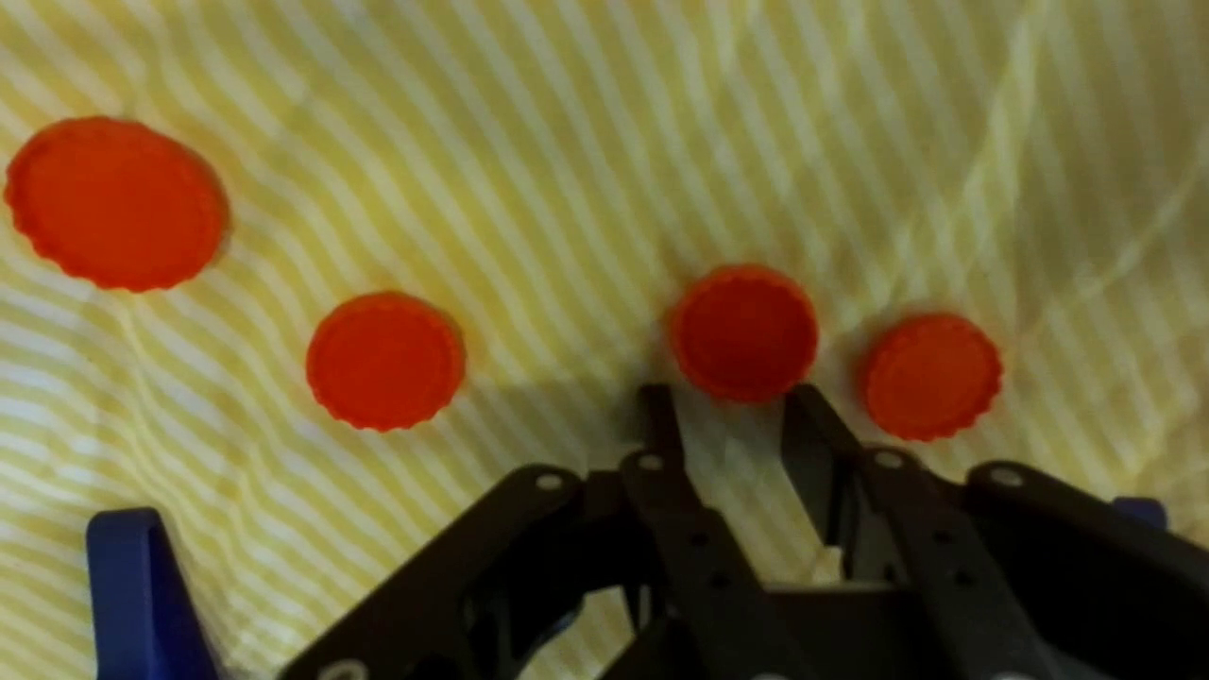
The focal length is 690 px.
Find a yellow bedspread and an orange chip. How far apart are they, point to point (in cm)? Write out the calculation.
Yellow bedspread: at (514, 159), depth ≈ 13.4 cm
Orange chip: at (383, 355), depth ≈ 14.7 cm
Gap in the image plane ≈ 4.8 cm
Depth gap = 14.7 − 13.4 = 1.3 cm
Distance = √(gap in the image plane² + depth gap²) = √(4.8² + 1.3²) = 5.0 cm
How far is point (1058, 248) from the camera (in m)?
0.145
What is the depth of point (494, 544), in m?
0.104
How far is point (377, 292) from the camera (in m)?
0.145
